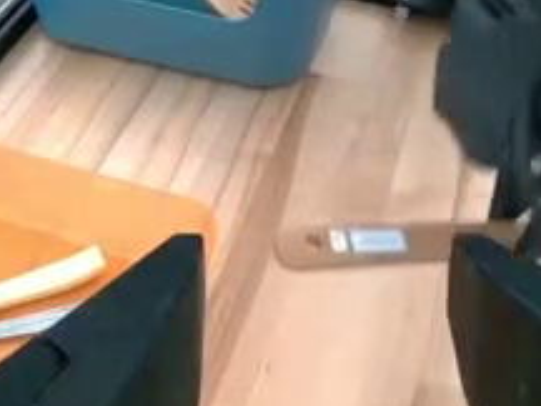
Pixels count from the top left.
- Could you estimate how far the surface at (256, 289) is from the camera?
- 0.535 meters
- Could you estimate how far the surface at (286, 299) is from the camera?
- 0.530 meters
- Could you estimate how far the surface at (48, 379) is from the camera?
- 0.067 meters
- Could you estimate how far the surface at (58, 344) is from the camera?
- 0.074 meters
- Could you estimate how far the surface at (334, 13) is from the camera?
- 0.740 meters
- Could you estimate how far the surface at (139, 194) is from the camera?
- 0.500 meters
